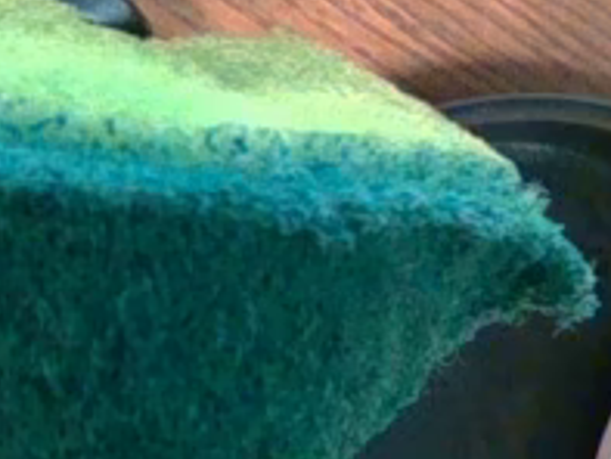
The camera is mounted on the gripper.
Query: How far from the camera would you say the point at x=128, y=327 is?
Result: The photo places the point at x=128, y=327 at a depth of 5.7 cm.
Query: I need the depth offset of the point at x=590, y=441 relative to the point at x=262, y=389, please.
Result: Depth-wise, the point at x=590, y=441 exceeds the point at x=262, y=389 by 33.6 cm.
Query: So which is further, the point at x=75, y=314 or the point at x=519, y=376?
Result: Between the point at x=75, y=314 and the point at x=519, y=376, the more distant from the lens is the point at x=519, y=376.
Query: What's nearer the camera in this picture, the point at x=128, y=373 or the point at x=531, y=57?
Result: Looking at the point at x=128, y=373 and the point at x=531, y=57, what sits nearer the lens is the point at x=128, y=373.
